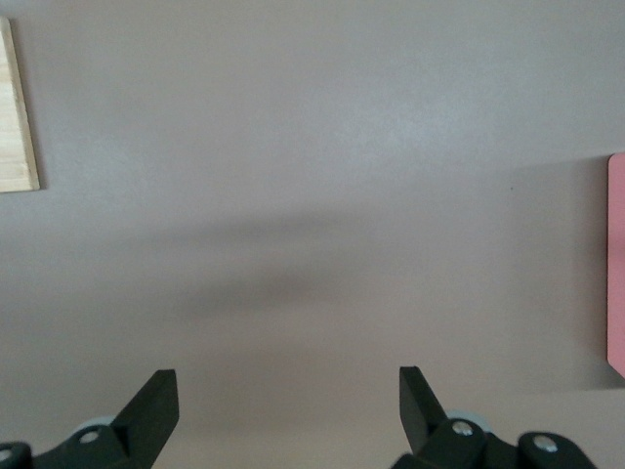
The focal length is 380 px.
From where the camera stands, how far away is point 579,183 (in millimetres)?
499

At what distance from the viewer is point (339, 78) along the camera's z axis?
0.504 metres

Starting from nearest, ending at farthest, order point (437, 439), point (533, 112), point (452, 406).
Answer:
point (437, 439) < point (533, 112) < point (452, 406)

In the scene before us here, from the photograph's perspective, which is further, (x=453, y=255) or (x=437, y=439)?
(x=453, y=255)

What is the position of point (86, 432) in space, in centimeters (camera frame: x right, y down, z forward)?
(-6.9, 5.9, 11.3)

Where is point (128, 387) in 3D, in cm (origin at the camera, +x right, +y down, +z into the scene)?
(-30.3, 24.6, 61.0)

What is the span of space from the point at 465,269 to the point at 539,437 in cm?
46.3

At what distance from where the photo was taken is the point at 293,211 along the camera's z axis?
21.24 inches

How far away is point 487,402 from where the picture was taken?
0.562 m

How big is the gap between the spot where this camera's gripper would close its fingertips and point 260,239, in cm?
39.7

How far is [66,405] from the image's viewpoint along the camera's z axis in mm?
626

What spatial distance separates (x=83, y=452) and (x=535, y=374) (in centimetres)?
61.0

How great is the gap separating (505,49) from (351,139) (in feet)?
0.739

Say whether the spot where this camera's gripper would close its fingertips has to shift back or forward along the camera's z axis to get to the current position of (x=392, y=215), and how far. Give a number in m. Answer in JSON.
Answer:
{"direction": "forward", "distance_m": 0.364}

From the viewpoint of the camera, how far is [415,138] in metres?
0.508

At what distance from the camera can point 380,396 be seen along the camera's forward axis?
0.575 meters

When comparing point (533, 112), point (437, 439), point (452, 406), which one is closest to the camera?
point (437, 439)

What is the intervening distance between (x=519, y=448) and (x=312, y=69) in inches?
19.49

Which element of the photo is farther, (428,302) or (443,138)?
(428,302)

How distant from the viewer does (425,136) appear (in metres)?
0.507

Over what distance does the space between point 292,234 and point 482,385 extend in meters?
0.361

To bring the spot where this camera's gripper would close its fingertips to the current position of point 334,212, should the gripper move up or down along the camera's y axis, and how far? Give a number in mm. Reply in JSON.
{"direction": "up", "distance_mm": 93}

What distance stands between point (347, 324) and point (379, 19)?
42.1 cm

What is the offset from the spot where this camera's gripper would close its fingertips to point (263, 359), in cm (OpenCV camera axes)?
(-6.9, 13.0, 41.8)

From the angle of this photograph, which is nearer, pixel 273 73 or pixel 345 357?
pixel 273 73

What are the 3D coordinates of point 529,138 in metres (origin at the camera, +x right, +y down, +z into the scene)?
(0.284, -0.129, 0.495)

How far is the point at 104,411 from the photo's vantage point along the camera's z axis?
0.622m
